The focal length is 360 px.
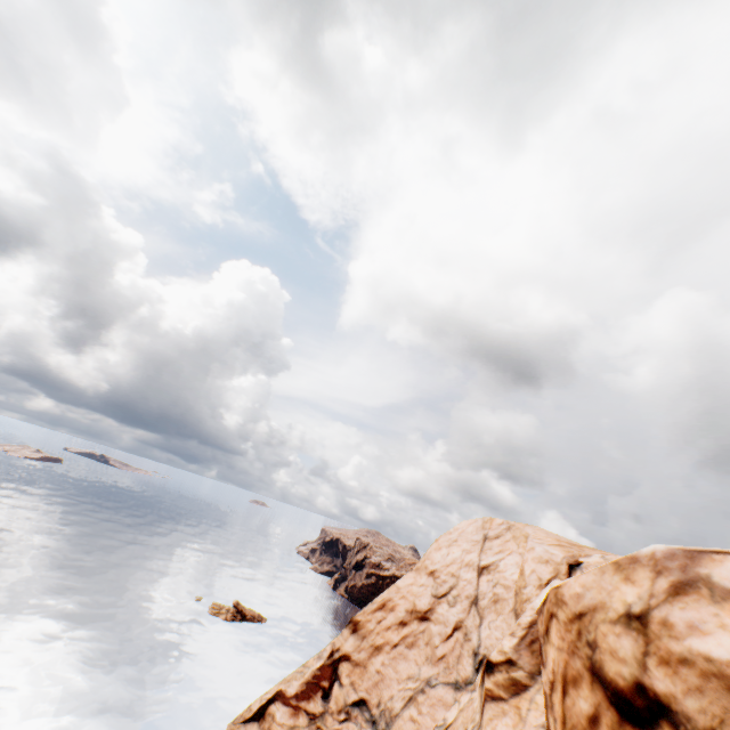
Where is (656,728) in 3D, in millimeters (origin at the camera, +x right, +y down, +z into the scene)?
(6880, 8577, 8617)

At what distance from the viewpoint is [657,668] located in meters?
8.97

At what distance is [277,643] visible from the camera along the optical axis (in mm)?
59312

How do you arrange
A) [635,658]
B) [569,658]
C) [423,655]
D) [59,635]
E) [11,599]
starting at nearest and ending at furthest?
[635,658] → [569,658] → [423,655] → [59,635] → [11,599]

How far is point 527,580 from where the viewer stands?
3294 cm

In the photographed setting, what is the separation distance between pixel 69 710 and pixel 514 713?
40.8 meters

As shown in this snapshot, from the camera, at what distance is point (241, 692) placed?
43.4 meters

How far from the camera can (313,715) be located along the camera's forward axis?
124 feet

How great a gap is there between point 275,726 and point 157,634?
25009 mm

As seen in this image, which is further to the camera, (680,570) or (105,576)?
(105,576)

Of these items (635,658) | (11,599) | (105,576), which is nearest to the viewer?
(635,658)

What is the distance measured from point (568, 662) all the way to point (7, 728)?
43.9m

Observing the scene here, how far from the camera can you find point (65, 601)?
2014 inches

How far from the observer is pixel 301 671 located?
4088cm

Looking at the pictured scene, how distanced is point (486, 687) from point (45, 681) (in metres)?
44.0

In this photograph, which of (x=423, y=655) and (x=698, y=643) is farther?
(x=423, y=655)

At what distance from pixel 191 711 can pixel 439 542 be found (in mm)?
32409

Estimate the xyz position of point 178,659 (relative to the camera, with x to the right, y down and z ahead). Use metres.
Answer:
(-23.49, 37.13, 45.97)

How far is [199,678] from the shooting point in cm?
4366

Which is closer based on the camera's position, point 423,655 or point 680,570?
point 680,570

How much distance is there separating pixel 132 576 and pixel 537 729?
253ft

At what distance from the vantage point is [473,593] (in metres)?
39.1

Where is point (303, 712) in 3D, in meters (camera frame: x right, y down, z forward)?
(-6.27, 35.71, 37.53)
